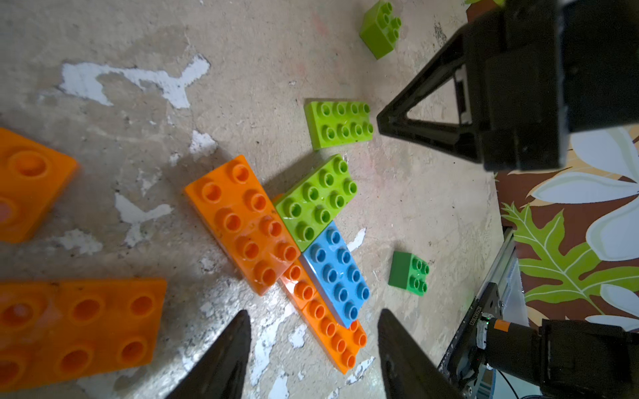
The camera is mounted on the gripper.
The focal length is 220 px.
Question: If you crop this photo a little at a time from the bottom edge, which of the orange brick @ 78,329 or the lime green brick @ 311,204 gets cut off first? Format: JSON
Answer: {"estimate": "the orange brick"}

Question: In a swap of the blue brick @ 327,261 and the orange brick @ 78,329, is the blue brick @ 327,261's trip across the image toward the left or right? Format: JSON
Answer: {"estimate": "left"}

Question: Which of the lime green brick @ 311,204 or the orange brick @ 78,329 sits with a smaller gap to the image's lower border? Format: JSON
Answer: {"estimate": "the orange brick"}

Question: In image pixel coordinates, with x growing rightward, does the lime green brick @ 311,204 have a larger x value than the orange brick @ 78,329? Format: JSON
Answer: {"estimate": "yes"}

